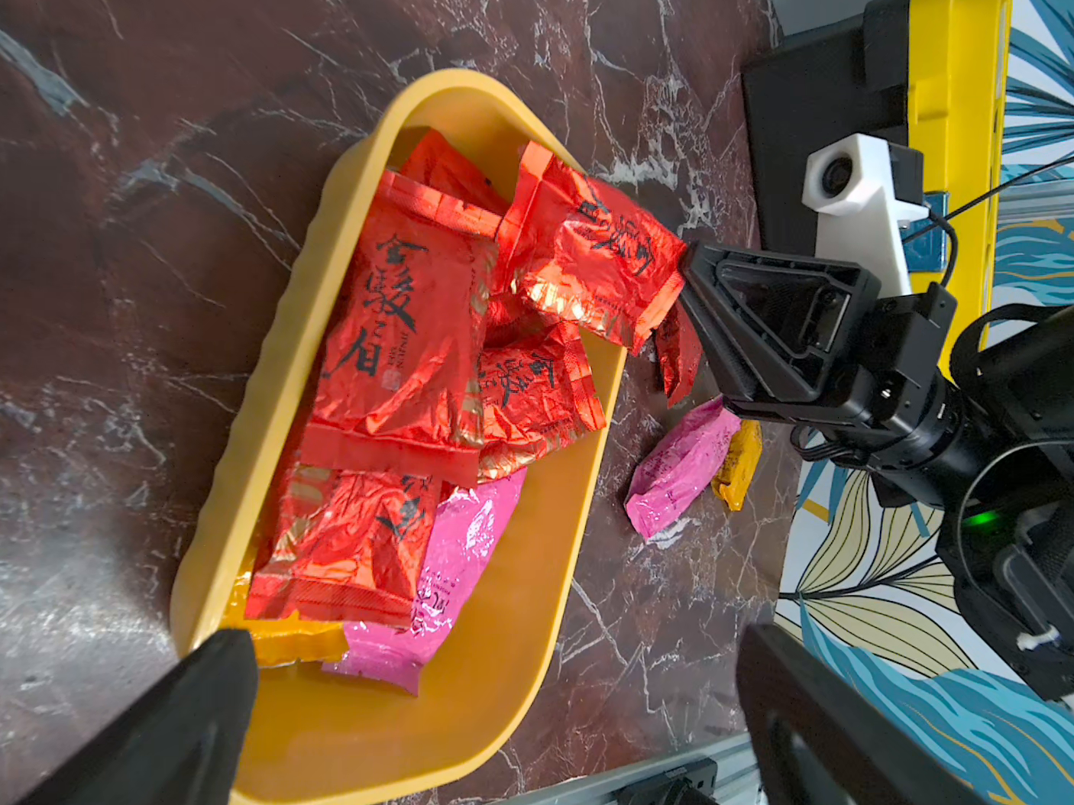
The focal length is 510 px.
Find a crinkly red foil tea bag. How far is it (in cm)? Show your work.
Pixel: (593, 262)
Edge pixels: (560, 318), (616, 189)
Span in the image = √((616 − 560)² + (318 − 189)²) = 141 px
Actual span ≈ 5.7 cm
Depth = focal length × actual span / span in the image = 510 × 5.7 / 141 = 20.6 cm
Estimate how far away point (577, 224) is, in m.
0.21
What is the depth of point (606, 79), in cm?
34.9
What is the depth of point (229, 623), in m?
0.16
